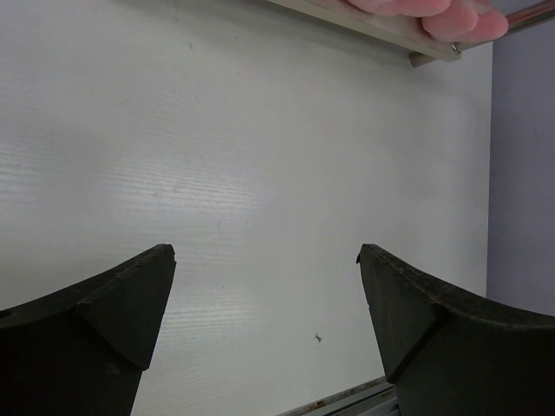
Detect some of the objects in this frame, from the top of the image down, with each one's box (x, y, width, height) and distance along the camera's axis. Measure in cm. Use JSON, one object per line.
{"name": "pink plush toy", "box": [348, 0, 160, 42], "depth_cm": 36.2}
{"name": "white wooden shelf", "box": [266, 0, 194, 62], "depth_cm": 39.2}

